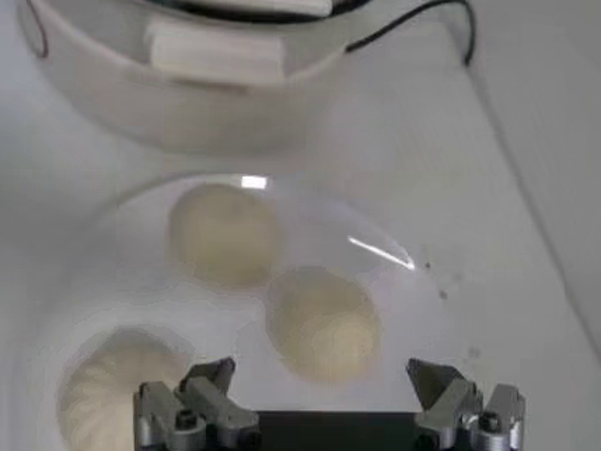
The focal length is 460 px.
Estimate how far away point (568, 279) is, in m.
0.447
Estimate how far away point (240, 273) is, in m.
0.353
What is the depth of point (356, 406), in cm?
33.9
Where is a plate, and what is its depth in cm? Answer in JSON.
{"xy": [149, 209], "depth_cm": 33.5}
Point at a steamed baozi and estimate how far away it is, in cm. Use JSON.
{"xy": [322, 322], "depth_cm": 35.8}
